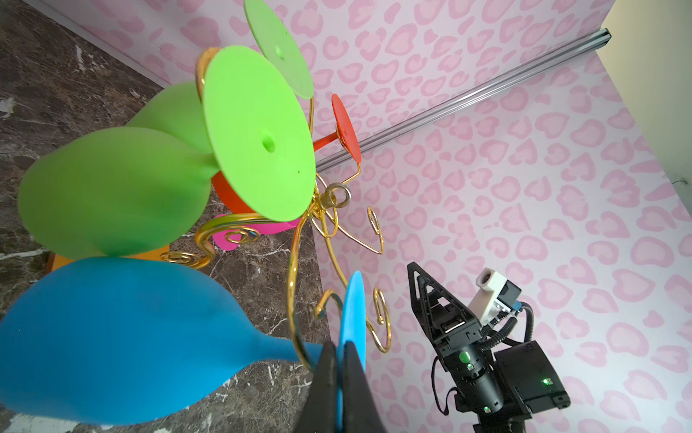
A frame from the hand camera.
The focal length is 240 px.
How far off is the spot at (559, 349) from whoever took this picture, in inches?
about 24.3 in
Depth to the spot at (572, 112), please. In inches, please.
about 26.4 in
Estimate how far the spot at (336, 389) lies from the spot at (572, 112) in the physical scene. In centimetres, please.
about 94.5 cm
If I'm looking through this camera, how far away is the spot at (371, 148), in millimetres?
about 897 mm
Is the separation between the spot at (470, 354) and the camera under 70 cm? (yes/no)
yes
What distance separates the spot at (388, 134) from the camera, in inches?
about 33.6 in
